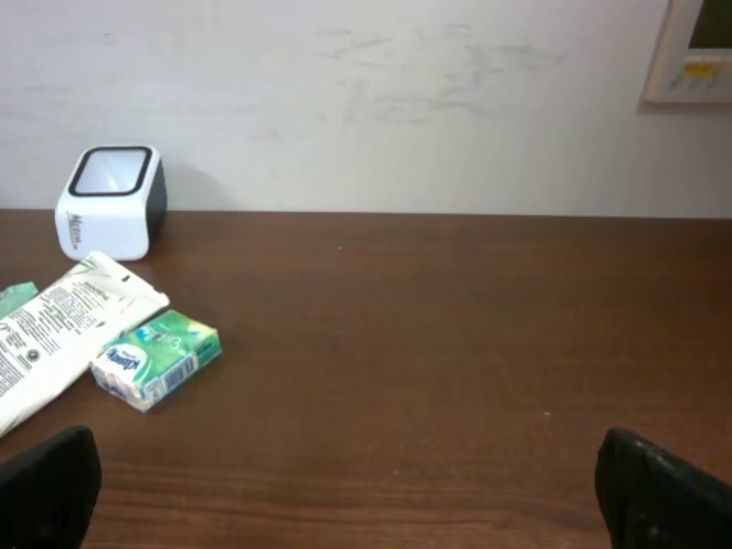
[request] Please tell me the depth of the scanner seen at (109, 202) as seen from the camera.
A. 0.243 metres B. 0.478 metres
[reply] B
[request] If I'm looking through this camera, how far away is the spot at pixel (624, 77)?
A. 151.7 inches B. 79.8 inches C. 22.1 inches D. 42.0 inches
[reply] C
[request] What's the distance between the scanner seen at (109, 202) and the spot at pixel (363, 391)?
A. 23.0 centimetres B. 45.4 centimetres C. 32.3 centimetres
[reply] C
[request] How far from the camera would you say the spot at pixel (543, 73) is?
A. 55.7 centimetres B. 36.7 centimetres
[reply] A
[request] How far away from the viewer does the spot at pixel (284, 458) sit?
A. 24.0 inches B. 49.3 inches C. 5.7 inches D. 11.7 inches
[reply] D
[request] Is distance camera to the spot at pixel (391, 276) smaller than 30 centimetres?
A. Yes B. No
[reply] B
